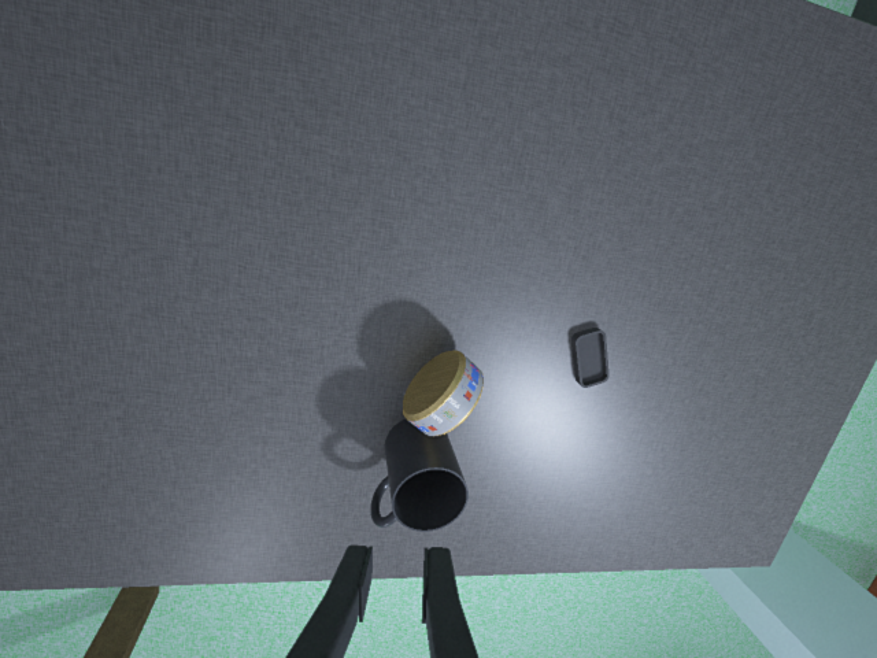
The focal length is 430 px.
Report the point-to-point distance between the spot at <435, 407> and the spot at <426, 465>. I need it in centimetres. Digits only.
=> 6
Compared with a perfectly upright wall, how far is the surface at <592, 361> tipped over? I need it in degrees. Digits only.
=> 90
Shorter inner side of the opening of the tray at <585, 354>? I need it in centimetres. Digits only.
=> 3
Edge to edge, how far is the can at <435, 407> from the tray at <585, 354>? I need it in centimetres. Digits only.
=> 12
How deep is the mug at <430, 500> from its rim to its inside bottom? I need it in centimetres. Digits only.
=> 9
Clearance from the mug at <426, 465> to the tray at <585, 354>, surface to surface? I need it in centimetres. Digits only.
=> 16
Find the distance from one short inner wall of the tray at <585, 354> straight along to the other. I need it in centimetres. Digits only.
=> 6
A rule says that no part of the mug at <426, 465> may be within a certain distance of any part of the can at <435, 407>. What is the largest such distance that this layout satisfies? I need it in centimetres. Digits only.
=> 1
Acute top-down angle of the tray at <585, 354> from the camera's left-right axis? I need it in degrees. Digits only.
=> 77
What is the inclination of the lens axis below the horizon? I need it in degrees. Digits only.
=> 68
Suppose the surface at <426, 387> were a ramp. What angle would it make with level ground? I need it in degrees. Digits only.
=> 90
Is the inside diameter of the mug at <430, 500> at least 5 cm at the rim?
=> yes
